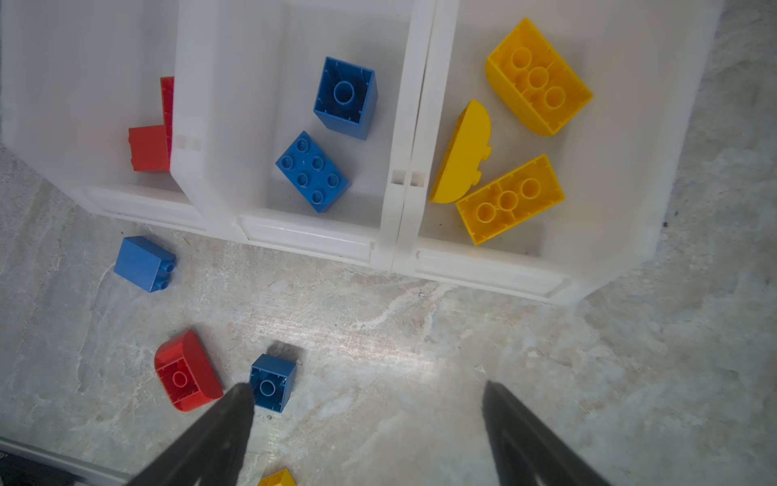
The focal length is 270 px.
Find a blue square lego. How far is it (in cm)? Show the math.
Position in the image: (314, 174)
Opposite edges: (289, 146), (336, 199)
Apparent span = sqrt((336 - 289)^2 + (199 - 146)^2) = 71 px
Physical span ≈ 5.0 cm
Depth = focal length * physical span / apparent span = 270 * 5.0 / 71 = 19.0 cm
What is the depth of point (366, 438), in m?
0.242
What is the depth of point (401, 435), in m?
0.238
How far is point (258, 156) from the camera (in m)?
0.204
